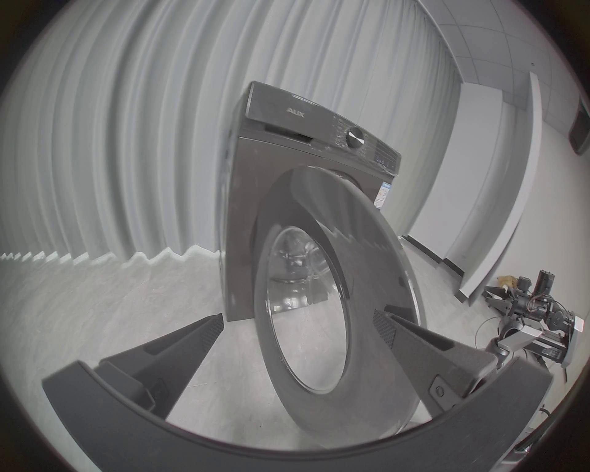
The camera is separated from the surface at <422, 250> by 215.2 cm.
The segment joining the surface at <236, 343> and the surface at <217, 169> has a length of 79.7 cm.
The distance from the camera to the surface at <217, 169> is 70.5 cm.
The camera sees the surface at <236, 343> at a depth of 56.3 cm.
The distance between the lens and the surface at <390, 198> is 154.6 cm.
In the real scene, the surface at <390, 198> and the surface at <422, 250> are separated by 135.1 cm, point to point.
